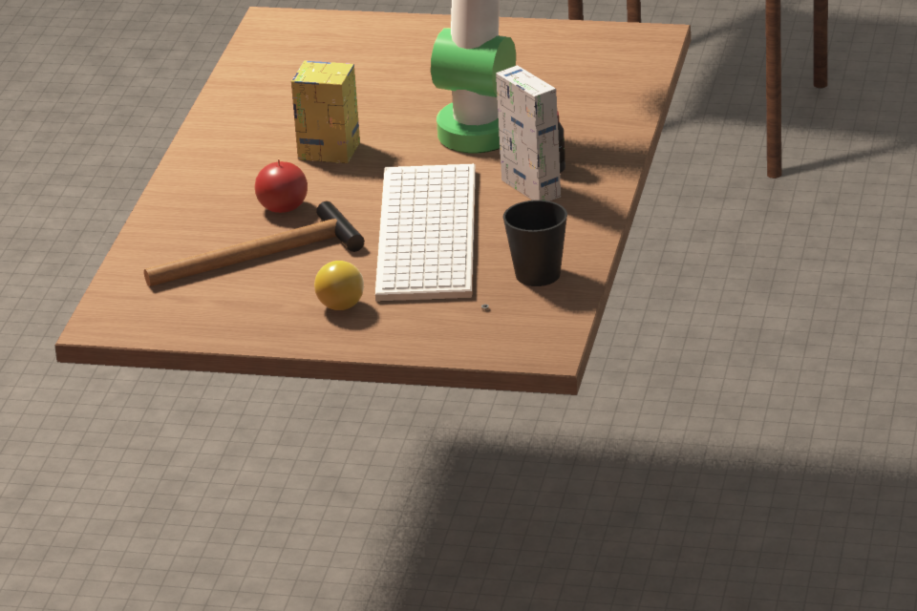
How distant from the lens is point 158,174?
4917 mm

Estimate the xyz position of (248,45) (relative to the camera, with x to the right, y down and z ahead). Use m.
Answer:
(-0.325, -0.404, 5.265)

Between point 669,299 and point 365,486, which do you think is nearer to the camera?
point 365,486

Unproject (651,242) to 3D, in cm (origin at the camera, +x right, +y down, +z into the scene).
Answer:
(35.4, -11.4, 620.7)

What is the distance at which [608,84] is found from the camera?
16.685ft

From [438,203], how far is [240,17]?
7.993 ft

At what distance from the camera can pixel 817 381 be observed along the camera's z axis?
5.77 metres

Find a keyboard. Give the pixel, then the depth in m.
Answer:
(426, 233), 4.696 m

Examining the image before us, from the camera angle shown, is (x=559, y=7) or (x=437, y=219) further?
(x=559, y=7)

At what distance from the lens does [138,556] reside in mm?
5429

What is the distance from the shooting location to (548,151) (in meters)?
4.75

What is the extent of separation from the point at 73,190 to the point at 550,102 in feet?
6.52

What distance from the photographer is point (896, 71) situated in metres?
6.75

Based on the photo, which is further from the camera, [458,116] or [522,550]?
[522,550]

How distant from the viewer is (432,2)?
7.13 metres

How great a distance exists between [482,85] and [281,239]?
0.40m

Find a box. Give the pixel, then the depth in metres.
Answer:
[528, 134], 4.736 metres

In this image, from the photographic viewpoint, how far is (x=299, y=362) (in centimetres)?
445.6

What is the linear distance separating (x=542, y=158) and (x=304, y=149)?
0.38m
